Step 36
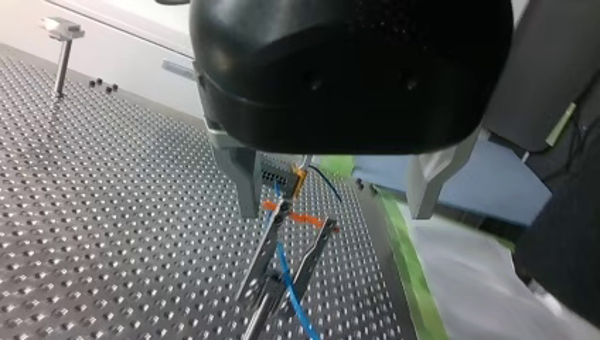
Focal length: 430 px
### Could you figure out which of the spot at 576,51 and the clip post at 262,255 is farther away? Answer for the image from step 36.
The spot at 576,51 lies farther out.

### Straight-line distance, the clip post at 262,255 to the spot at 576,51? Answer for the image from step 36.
They're about 129.2 cm apart.

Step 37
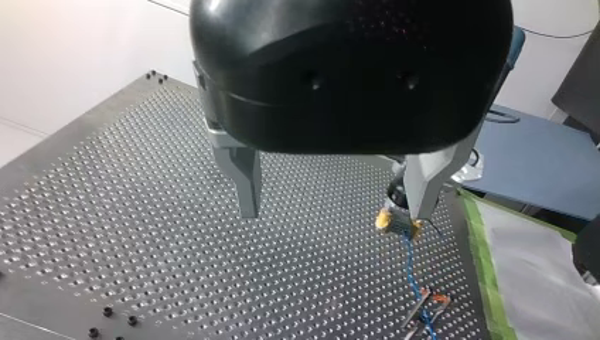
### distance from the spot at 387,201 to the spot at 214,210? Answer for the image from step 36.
40.2 cm

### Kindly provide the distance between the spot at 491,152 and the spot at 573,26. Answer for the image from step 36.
Estimated: 40.4 cm.

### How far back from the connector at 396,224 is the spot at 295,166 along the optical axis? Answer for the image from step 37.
Something like 26.4 cm.

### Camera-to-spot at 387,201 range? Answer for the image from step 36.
Its depth is about 82.6 cm.

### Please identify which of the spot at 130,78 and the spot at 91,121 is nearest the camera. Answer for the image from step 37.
I'd say the spot at 91,121.

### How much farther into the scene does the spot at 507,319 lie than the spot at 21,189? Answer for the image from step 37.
The gap is 12.0 cm.

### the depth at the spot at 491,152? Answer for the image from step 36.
127.8 cm.

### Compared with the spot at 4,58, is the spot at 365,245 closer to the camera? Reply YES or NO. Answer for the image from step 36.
YES.

